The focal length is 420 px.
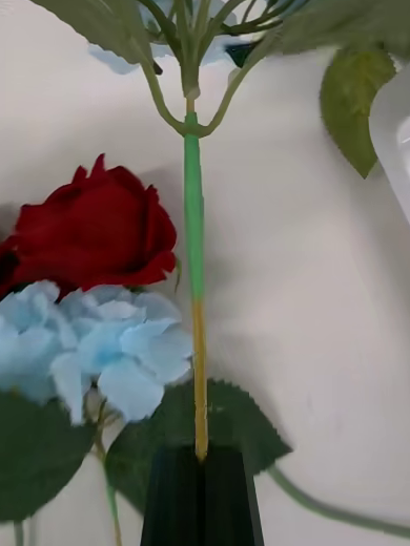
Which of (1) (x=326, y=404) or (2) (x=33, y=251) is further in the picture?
(1) (x=326, y=404)

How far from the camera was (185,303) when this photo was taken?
257mm

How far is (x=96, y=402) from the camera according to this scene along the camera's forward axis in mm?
269

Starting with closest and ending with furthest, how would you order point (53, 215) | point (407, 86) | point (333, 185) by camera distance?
point (407, 86)
point (53, 215)
point (333, 185)

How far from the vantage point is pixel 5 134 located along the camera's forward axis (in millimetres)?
265

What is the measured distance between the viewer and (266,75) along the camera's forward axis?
230 mm

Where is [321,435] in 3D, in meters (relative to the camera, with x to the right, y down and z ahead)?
(0.069, 0.096, 0.252)

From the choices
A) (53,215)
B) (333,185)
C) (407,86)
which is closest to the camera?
(407,86)

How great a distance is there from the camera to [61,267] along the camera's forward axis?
0.20 m

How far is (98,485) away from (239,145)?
24.3 cm

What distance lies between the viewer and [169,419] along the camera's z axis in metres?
0.27

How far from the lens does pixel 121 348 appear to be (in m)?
0.21

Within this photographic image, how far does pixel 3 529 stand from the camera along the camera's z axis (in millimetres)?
303

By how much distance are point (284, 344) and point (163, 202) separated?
0.11 meters

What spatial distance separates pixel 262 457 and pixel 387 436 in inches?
2.90

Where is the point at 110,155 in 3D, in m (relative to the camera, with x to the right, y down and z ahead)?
(-0.059, -0.073, 0.253)

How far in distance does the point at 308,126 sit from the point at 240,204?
0.06 metres

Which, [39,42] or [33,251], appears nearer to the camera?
[33,251]

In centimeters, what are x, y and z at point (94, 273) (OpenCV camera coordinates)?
(-5.4, 0.0, 20.1)

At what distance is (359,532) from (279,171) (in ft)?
0.72

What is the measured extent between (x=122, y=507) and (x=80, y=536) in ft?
0.14

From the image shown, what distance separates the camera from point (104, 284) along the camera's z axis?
0.652 ft

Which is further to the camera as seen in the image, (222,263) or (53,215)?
(222,263)
